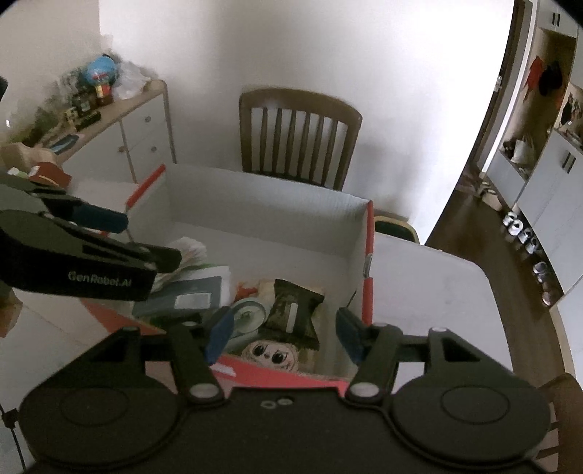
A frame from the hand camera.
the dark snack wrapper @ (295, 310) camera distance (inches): 10.1
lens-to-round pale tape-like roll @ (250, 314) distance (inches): 10.7
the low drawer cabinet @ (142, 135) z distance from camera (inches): 33.8
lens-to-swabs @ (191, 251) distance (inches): 10.7
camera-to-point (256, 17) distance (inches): 26.7
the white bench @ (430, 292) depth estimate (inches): 13.9
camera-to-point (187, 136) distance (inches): 42.4
